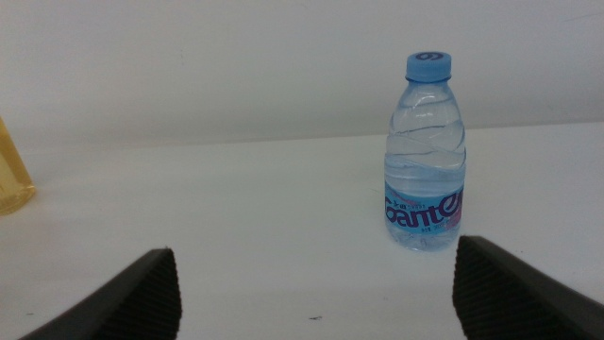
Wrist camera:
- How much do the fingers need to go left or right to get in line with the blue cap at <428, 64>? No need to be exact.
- For the blue cap at <428, 64>: 3 inches to the right.
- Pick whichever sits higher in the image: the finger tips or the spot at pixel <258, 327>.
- In the image, the finger tips appear higher than the spot at pixel <258, 327>.
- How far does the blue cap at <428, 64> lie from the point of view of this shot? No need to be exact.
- The camera is 12 inches from the blue cap at <428, 64>.
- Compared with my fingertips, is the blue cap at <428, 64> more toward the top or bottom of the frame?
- The blue cap at <428, 64> is nearer the top of the frame than the fingertips.
